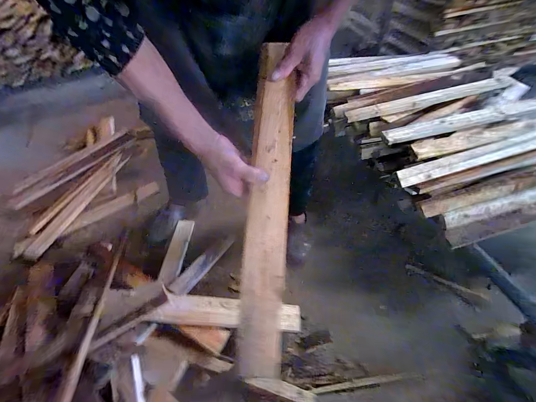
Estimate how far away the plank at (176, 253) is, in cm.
74.5
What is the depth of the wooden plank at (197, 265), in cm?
70.9
